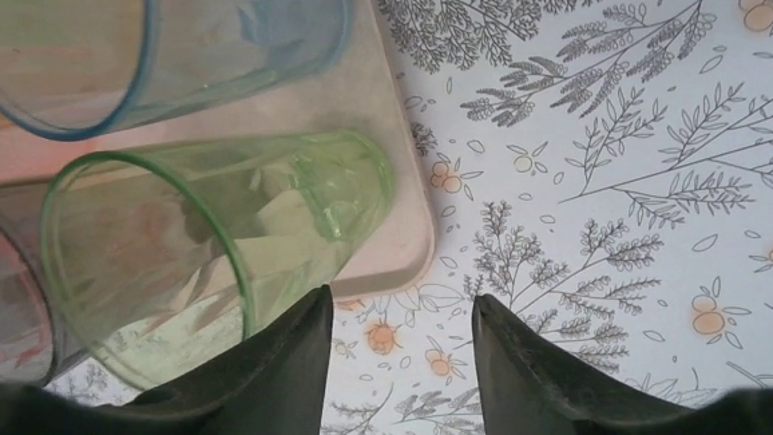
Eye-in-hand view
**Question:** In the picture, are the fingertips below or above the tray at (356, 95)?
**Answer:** below

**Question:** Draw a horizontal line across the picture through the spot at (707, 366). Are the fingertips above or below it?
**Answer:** above

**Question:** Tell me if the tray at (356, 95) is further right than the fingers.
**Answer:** no

